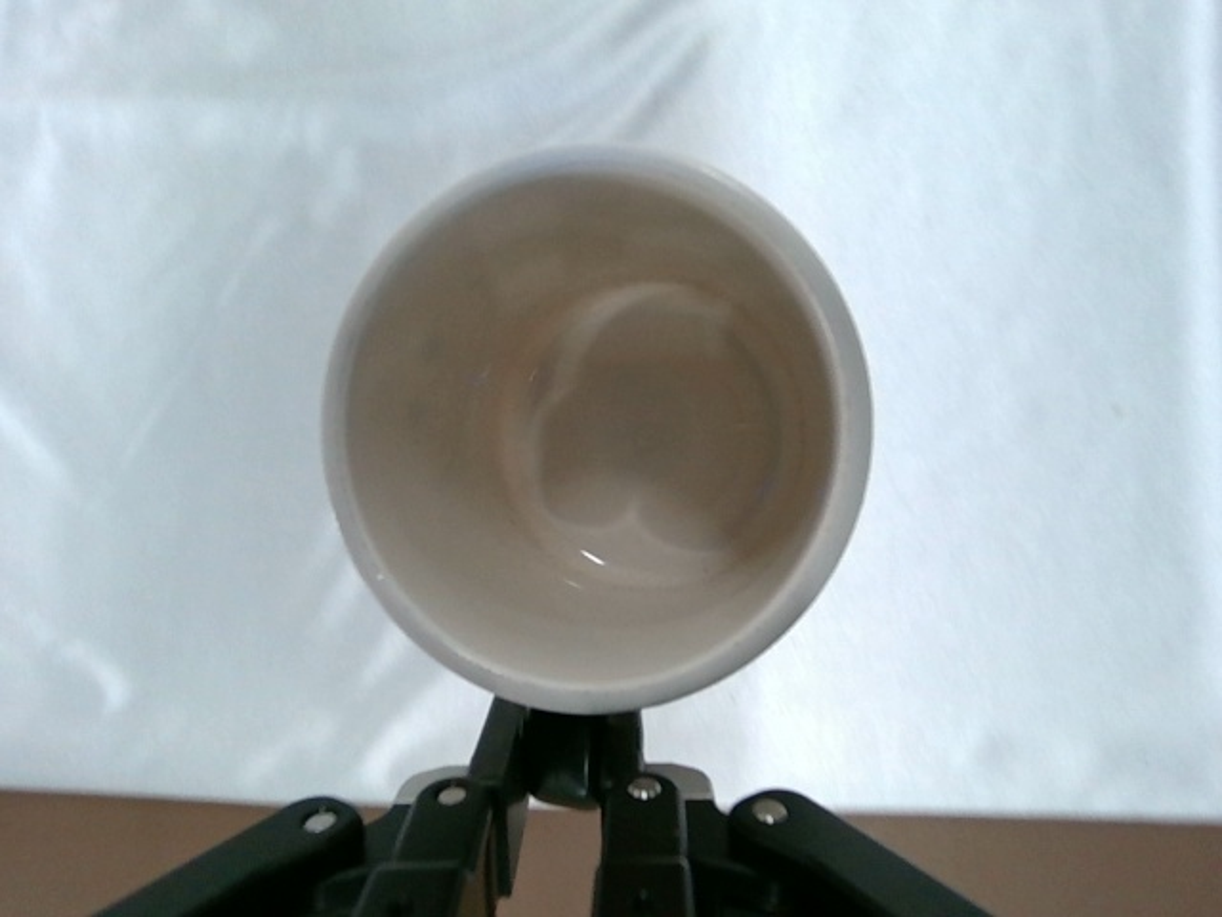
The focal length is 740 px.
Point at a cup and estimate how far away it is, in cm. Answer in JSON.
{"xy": [596, 402], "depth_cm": 20.3}
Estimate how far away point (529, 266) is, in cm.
16.0
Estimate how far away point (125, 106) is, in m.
0.329
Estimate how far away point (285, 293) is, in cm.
31.7
